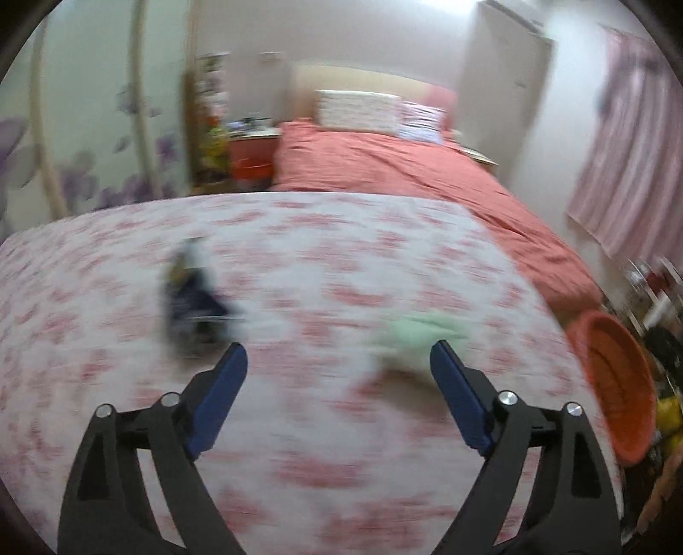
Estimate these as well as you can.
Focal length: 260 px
(1) How much is the distance from the point at (x=539, y=343) to the point at (x=396, y=257) (centimeters)?
Solution: 19 centimeters
(2) From the camera, how far is the point at (x=178, y=159) (centimeters)?
Solution: 160 centimeters
(3) The point at (x=396, y=257) is less than 10 centimeters from camera, true? (Y/N)
Solution: N
(4) Checking: how far is the point at (x=431, y=215) from the point at (x=150, y=304) (centimeters)?
Solution: 39 centimeters
(5) Guess how far the point at (x=431, y=215) is from the lens. [centimeters]
Solution: 38 centimeters
(6) The point at (x=150, y=304) is how far from the camera (centimeters)?
Solution: 20 centimeters
